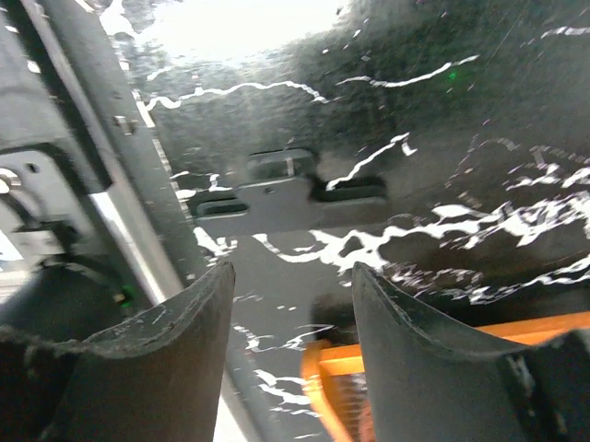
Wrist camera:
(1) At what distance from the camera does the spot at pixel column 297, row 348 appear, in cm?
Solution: 26.0 centimetres, roughly.
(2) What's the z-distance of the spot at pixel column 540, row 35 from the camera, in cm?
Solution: Close to 13.2 centimetres.
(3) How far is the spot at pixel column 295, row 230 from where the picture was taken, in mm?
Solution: Looks like 200 millimetres.
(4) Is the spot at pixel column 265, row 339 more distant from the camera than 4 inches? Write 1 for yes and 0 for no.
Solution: 1
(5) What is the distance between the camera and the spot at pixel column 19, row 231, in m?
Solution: 0.220 metres.
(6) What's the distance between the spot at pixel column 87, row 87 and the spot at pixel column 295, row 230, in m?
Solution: About 0.133 metres, straight-line.
